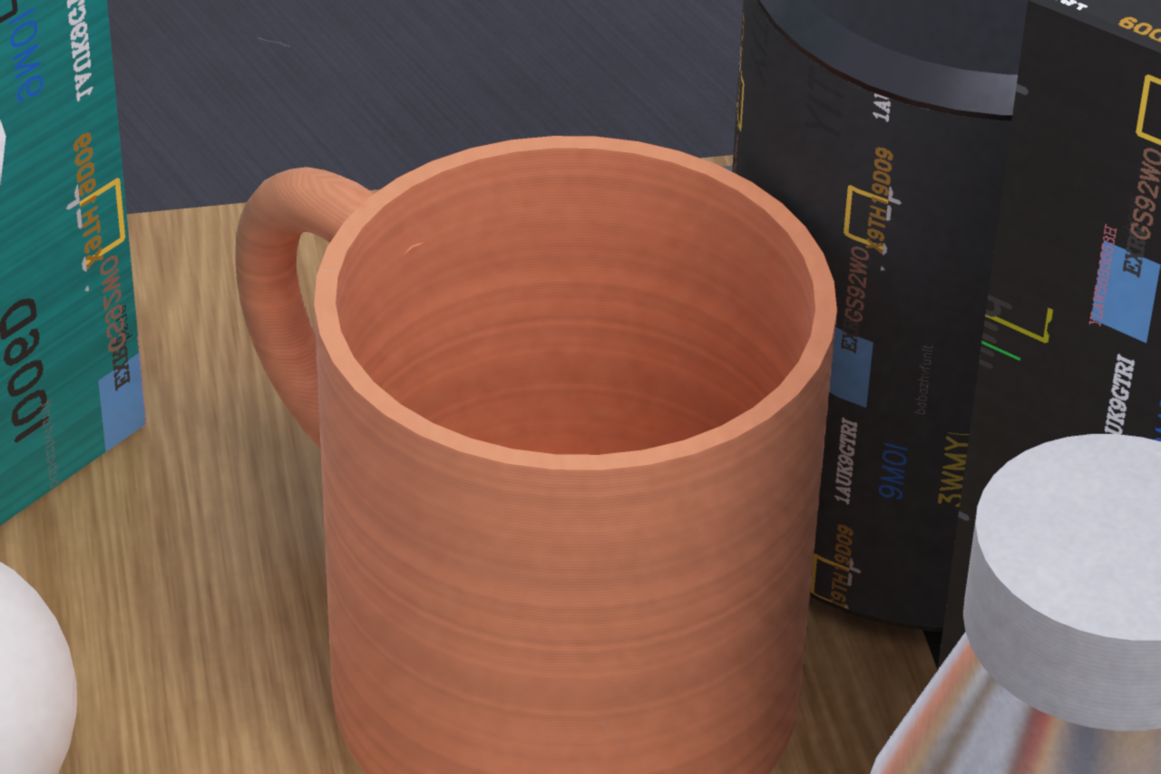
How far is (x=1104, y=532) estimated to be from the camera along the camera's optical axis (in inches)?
12.82

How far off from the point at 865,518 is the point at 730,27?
17.2 centimetres

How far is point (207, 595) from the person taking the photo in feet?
1.710

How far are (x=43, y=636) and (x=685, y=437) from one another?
110 millimetres

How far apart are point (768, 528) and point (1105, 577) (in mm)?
135

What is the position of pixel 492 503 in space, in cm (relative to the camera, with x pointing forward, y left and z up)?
(43.5, 1.2, -1.6)

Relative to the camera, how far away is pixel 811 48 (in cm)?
45.6

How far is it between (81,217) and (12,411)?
1.36 inches

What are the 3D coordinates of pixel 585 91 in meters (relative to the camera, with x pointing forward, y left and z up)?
(0.627, -0.001, 0.057)

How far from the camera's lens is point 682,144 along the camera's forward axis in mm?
615

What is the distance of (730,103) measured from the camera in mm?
625

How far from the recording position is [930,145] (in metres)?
0.451

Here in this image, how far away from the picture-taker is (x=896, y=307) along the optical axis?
18.58 inches

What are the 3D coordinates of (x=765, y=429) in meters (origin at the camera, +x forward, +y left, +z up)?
(0.438, -0.025, -0.006)

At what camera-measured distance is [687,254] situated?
0.489 metres

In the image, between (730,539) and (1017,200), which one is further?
(730,539)

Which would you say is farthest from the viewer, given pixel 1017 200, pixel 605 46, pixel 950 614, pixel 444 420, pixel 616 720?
pixel 605 46

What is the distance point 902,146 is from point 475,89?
7.38 inches

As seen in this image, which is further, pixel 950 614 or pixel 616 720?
pixel 616 720

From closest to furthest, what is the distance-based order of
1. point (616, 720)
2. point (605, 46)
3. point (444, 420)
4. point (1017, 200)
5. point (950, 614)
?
point (1017, 200) < point (950, 614) < point (616, 720) < point (444, 420) < point (605, 46)

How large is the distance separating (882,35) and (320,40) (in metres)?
0.210

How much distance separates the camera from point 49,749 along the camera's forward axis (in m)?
0.462

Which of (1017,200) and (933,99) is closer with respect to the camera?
(1017,200)
